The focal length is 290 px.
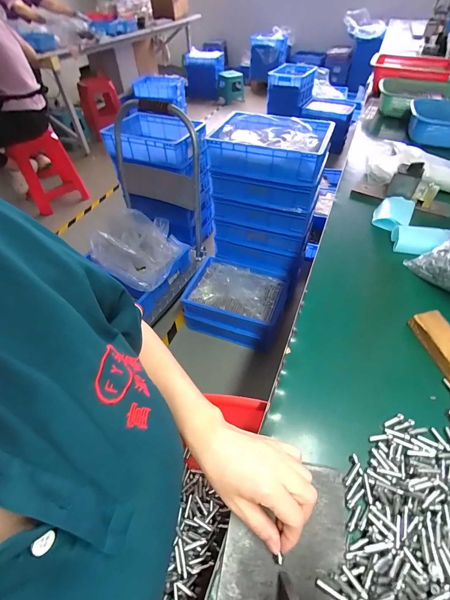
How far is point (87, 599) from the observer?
162mm

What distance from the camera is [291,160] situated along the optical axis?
3.082 feet

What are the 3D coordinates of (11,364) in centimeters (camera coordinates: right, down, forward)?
(-12.5, 3.7, 17.3)

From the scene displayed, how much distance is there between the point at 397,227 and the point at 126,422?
1.909 feet

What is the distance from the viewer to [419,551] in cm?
26.1

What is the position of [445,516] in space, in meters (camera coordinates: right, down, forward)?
(0.216, 0.212, 0.275)

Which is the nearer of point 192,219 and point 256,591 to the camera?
point 256,591

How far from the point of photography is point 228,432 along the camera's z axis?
301 millimetres

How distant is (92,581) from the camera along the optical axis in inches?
6.59

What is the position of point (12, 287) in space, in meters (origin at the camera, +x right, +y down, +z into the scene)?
(-0.135, -0.008, 0.189)

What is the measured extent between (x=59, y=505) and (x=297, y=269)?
1.189m

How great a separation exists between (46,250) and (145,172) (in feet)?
3.964

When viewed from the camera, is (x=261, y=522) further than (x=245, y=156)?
No

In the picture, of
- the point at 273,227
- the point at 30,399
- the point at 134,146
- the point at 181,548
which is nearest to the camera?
the point at 30,399

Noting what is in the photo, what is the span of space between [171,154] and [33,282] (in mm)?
1221

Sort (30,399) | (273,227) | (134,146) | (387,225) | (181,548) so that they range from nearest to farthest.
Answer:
(30,399) < (181,548) < (387,225) < (273,227) < (134,146)

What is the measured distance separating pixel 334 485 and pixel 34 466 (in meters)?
0.284

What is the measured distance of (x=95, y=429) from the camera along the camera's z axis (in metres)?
0.199

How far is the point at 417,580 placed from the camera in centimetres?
24.6

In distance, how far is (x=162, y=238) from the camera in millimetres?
1245

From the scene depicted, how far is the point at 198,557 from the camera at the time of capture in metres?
0.348

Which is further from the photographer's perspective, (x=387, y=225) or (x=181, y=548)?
(x=387, y=225)

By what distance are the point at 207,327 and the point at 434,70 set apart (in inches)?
52.86
